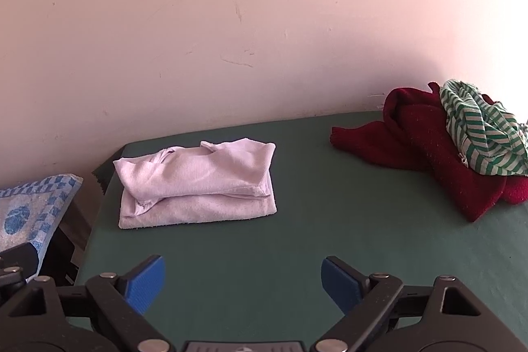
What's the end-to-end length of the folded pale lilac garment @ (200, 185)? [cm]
22.4 cm.
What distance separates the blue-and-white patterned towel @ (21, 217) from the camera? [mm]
504 mm.
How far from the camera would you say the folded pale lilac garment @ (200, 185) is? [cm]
43.7 cm.
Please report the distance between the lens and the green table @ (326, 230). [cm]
39.7 cm.
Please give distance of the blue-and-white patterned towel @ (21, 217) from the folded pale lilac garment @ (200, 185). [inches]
16.3 in.
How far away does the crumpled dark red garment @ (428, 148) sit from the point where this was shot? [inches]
16.1 in.
